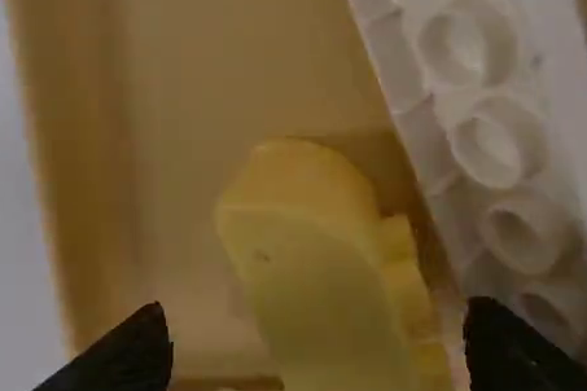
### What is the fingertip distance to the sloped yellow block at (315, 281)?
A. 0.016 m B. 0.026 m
B.

